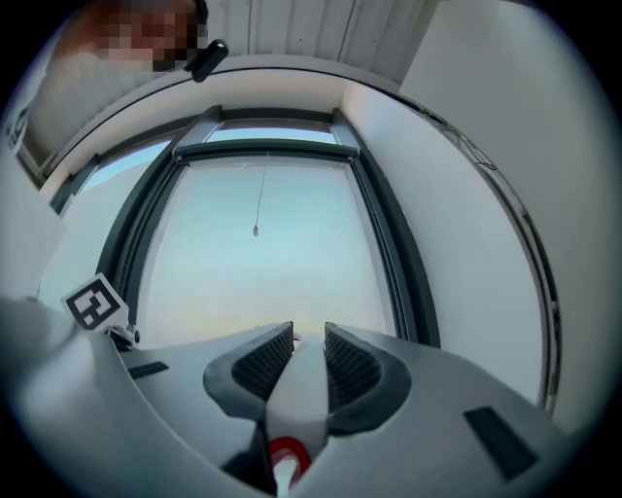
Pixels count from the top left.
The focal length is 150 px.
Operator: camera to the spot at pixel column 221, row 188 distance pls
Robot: It's roughly 50.4 cm from the lens.
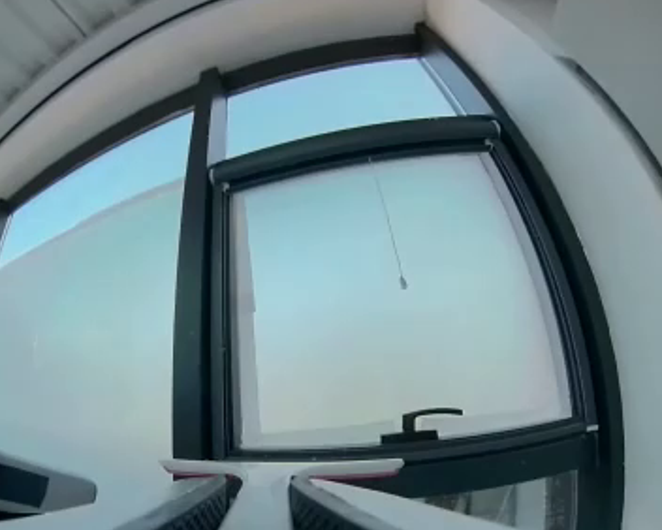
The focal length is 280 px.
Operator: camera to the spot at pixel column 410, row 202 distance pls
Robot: It's roughly 83.2 cm from the lens.
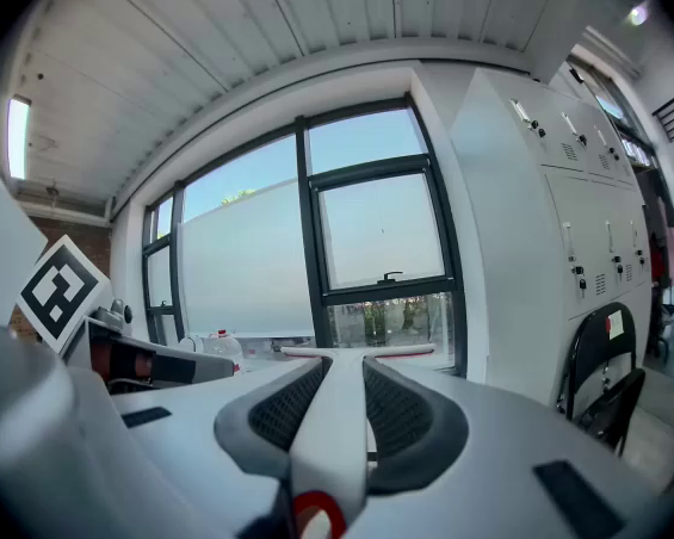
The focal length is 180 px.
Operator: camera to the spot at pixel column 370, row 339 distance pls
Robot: It's roughly 120.4 cm from the lens.
